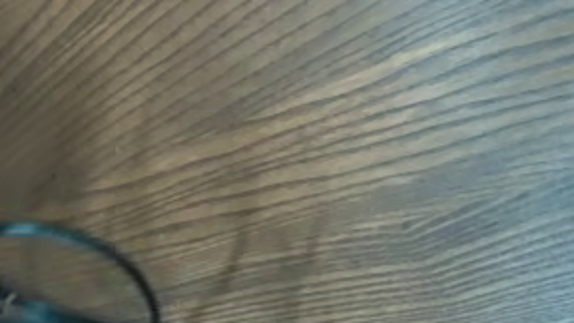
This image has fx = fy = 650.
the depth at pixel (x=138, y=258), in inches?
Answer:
about 15.7 inches
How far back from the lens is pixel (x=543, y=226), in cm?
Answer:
about 27.3 centimetres
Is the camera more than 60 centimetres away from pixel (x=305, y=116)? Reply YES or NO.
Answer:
NO
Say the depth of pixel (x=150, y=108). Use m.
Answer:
about 0.359 metres
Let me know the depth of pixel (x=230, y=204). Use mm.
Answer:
about 351 millimetres
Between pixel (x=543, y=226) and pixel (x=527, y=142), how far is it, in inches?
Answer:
about 1.4 inches
